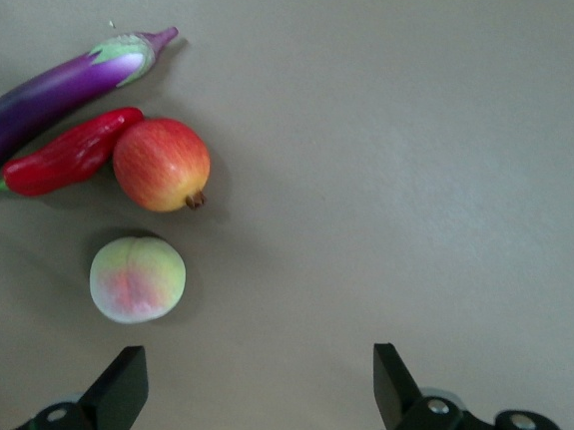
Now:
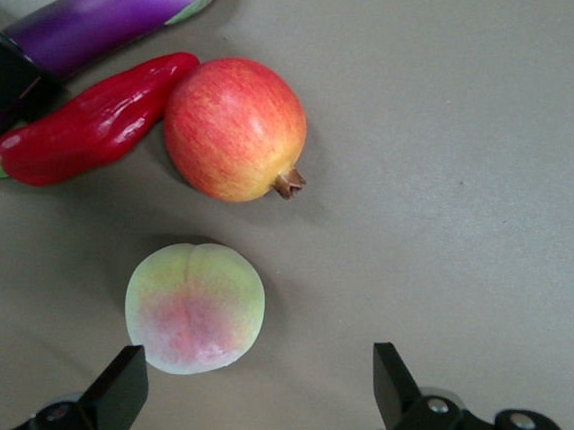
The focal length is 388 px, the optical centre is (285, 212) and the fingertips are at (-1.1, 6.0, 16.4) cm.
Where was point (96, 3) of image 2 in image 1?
[67, 76]
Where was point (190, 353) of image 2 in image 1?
[129, 307]
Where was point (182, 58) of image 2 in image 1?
[128, 112]
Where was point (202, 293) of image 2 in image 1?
[137, 270]
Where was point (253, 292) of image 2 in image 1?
[172, 270]
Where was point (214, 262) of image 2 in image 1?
[147, 250]
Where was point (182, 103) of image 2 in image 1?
[122, 150]
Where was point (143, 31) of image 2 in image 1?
[101, 91]
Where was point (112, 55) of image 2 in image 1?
[81, 104]
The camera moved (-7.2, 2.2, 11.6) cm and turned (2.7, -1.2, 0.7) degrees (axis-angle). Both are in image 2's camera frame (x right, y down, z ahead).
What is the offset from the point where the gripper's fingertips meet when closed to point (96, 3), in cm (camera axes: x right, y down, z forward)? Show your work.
Same point in image 1: (67, 76)
Lens distortion: small
With the camera's turn undone = (67, 76) rotated by (-2.7, 1.2, -0.7) degrees = (79, 100)
Parallax in y = 100 - 3 = 97 px
Pixels from centre = 100 - 212 = -112 px
Depth = (focal length · move down - pixels from centre · move ahead) / parallax = (388 · 2.2 - (-112) · 11.6) / 97 = (853.6 - (-1299.2)) / 97 = 2152.8 / 97 = 22.2 cm
Right of the camera ≈ -11.0 cm
Down from the camera ≈ -12.1 cm
From the fingertips = (right, down, depth) - fingertips = (-11.0, -12.1, 22.2) - (-1.1, 6.0, 16.4) = (-9.9, -18.1, 5.8) cm
Would the fingertips close on that exact spot? no
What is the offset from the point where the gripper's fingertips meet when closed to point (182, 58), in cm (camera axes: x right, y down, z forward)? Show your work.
Same point in image 1: (128, 112)
Lens distortion: small
With the camera's turn undone = (128, 112) rotated by (-2.7, 1.2, -0.7) degrees = (138, 134)
Parallax in y = 134 - 58 = 76 px
Pixels from centre = 134 - 212 = -78 px
Depth = (focal length · move down - pixels from centre · move ahead) / parallax = (388 · 2.2 - (-78) · 11.6) / 76 = (853.6 - (-904.8)) / 76 = 1758.4 / 76 = 23.1 cm
Right of the camera ≈ -6.3 cm
Down from the camera ≈ -9.3 cm
From the fingertips = (right, down, depth) - fingertips = (-6.3, -9.3, 23.1) - (-1.1, 6.0, 16.4) = (-5.2, -15.3, 6.7) cm
Would the fingertips close on that exact spot? no
